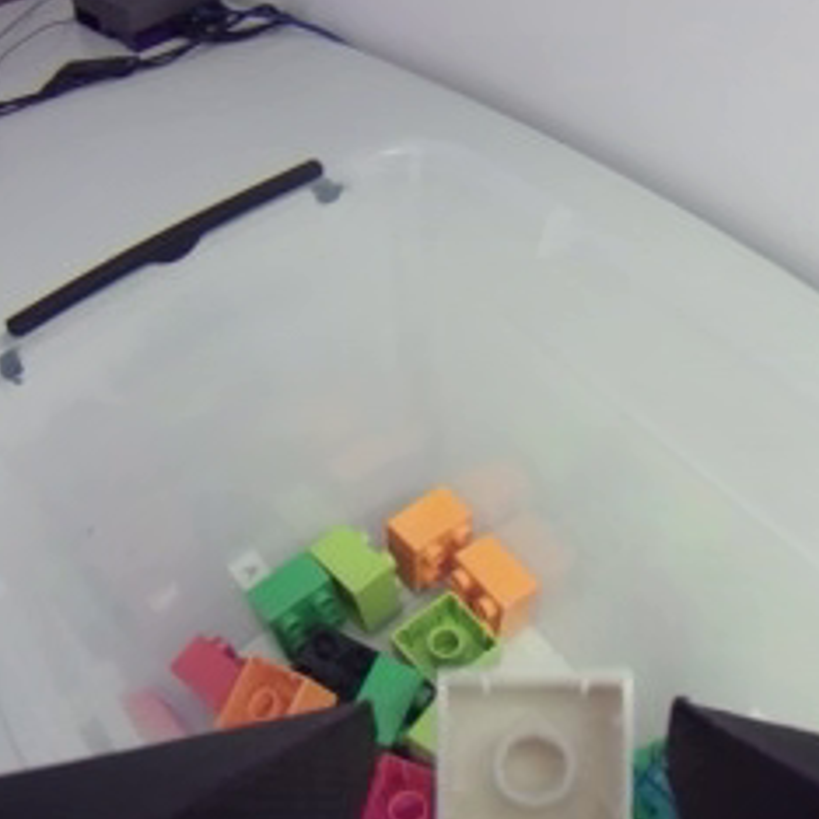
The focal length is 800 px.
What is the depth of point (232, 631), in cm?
31.2
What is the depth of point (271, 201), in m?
0.211
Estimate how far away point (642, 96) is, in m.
0.500
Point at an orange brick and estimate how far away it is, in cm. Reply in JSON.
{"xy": [428, 530], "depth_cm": 32.0}
